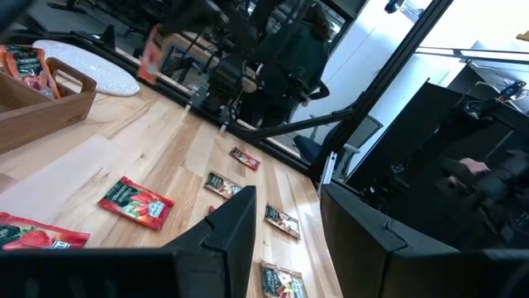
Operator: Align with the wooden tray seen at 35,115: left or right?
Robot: Should be left.
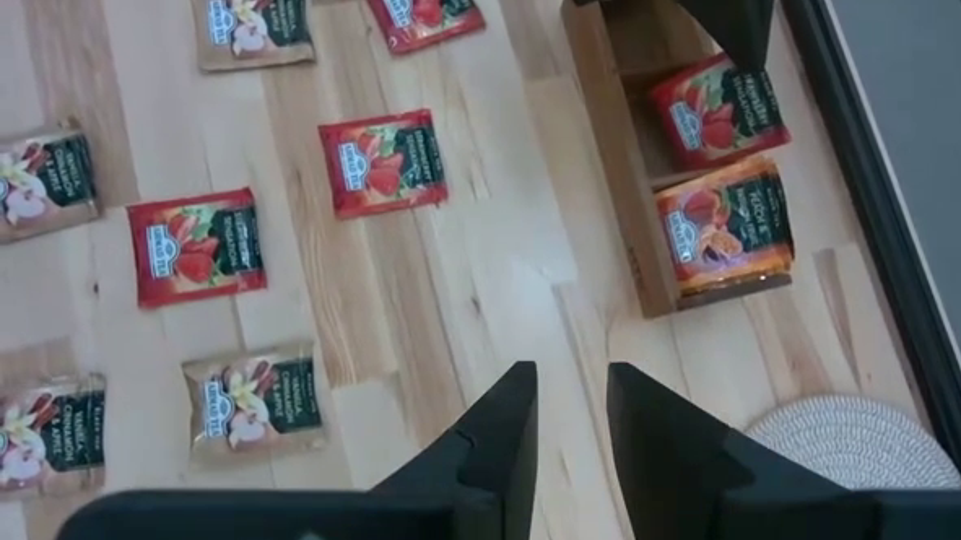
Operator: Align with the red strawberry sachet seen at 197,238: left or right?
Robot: Should be left.
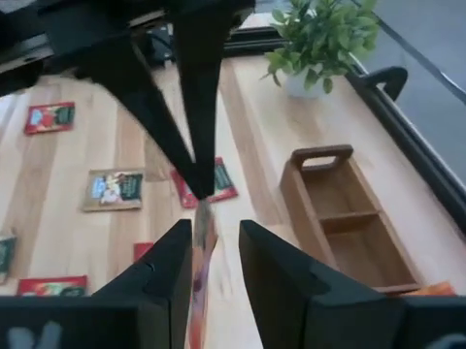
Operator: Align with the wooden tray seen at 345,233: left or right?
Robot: Should be right.
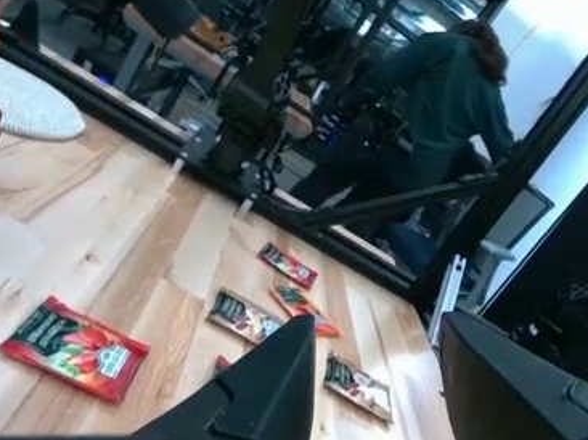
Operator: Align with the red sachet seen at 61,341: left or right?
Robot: Should be left.
